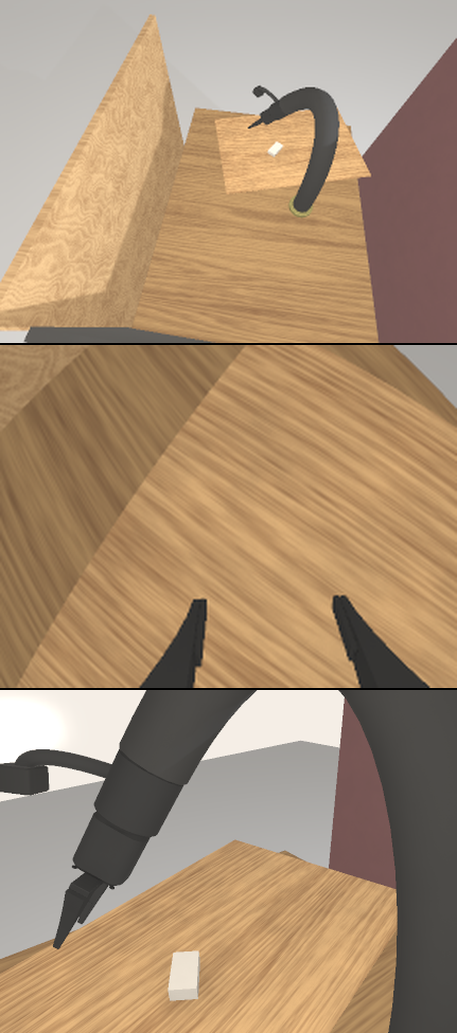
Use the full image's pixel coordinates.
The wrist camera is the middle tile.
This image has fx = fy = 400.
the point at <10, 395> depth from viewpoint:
44.3 cm
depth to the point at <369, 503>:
26.1 cm
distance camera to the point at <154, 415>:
31.0 cm
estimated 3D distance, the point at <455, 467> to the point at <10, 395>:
50.0 cm
